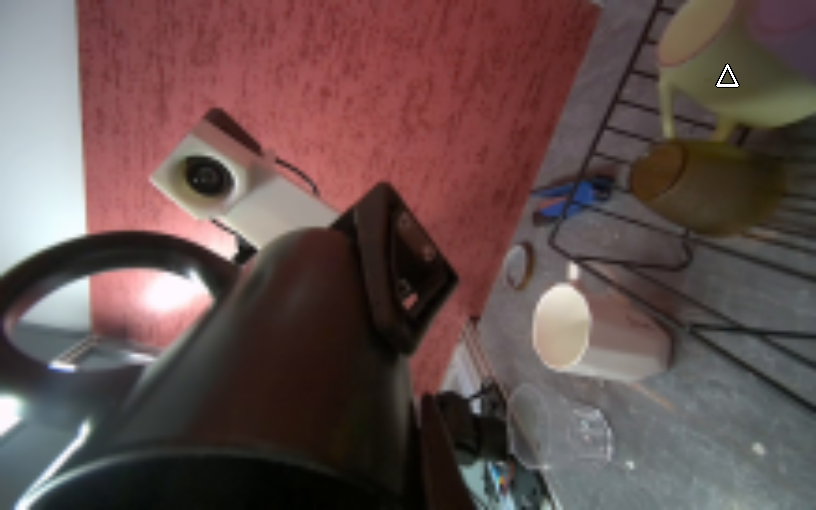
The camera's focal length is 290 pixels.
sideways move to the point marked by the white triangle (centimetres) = right 24
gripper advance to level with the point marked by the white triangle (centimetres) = 17
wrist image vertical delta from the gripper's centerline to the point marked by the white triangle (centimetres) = up 10
